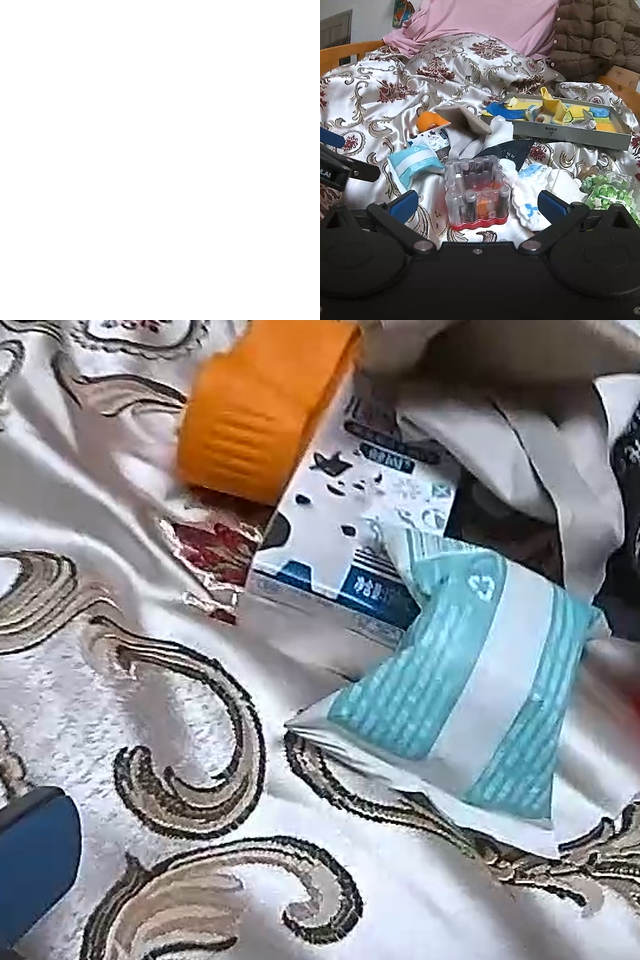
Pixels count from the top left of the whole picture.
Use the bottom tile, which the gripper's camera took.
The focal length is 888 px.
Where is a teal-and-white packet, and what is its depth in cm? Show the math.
Position in the image: (460, 701)
Edges: (423, 781), (515, 564)
Apparent span = √((515 - 423)² + (781 - 564)²) = 236 px
True span ≈ 6.1 cm
Depth = focal length · true span / apparent span = 888 · 6.1 / 236 = 23.0 cm
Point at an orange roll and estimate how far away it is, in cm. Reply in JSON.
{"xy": [265, 412], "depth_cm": 29.1}
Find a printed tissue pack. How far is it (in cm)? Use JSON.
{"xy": [343, 523], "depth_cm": 27.3}
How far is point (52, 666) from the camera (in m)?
0.231
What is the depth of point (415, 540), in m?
0.244
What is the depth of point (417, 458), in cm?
30.3
